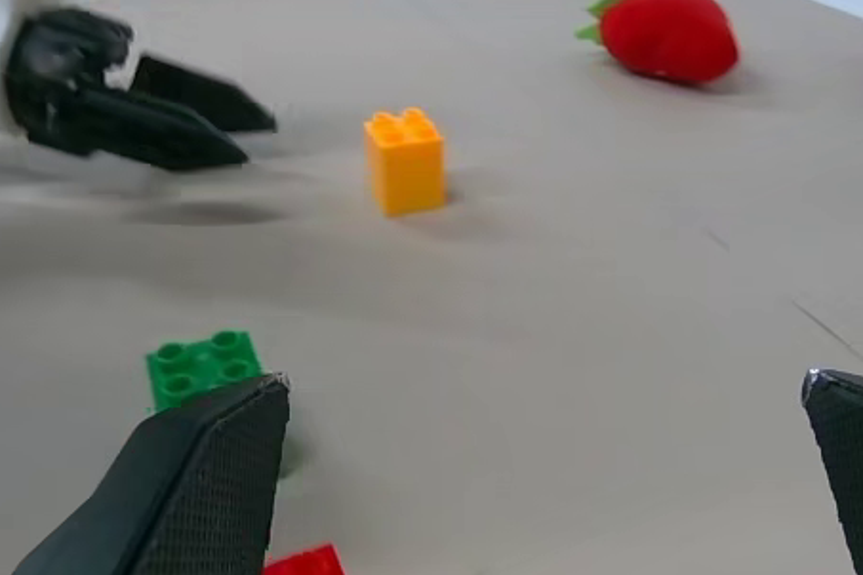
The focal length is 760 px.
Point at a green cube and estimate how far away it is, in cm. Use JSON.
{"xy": [183, 372], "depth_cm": 21.1}
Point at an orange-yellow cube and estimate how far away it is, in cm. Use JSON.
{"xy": [402, 143], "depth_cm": 34.1}
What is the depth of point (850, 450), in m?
0.090
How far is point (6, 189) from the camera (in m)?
0.361
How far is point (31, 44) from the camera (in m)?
0.316
